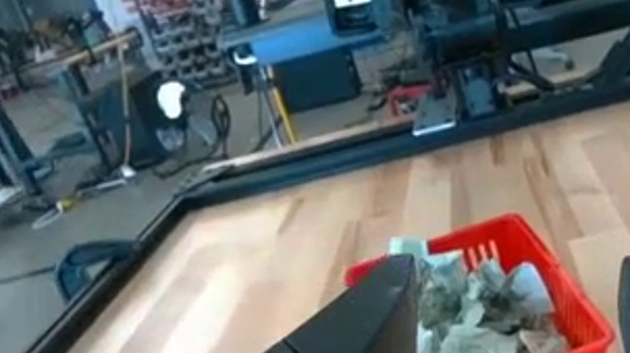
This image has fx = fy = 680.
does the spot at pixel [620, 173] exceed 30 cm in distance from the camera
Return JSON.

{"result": true}

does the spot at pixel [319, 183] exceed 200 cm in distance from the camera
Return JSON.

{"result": false}

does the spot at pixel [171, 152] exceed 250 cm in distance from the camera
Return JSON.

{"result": true}

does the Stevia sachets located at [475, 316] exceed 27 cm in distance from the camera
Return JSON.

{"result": true}

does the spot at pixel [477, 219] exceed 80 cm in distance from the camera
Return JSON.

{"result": false}

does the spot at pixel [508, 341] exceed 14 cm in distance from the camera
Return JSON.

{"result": true}

